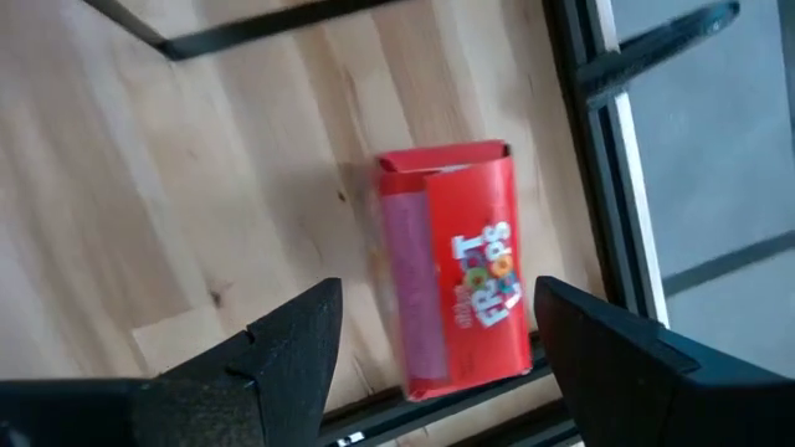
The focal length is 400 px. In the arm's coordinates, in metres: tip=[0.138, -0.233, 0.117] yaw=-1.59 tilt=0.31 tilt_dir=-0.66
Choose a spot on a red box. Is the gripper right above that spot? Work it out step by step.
Red box: at (445, 185)
Going straight down, the gripper lands at: (437, 288)
Error right in the image ≈ 0.001 m
Error up in the image ≈ 0.029 m
Image right, in the arm's axes = (cos(yaw), sin(yaw)) = (cos(-1.59), sin(-1.59)) = (-0.019, -1.000)
Image up, in the arm's axes = (-sin(yaw), cos(yaw)) = (1.000, -0.019)
Move = error right × image right + error up × image up = 0.001 × (-0.019, -1.000) + 0.029 × (1.000, -0.019) = (0.029, -0.002) m
Target = tip + move = (0.138, -0.233) + (0.029, -0.002) = (0.167, -0.235) m
Length of the move = √(0.029² + (-0.002)²) = 0.029 m
Lined up (within 0.02 m)? 0.029 ≥ 0.02, so no
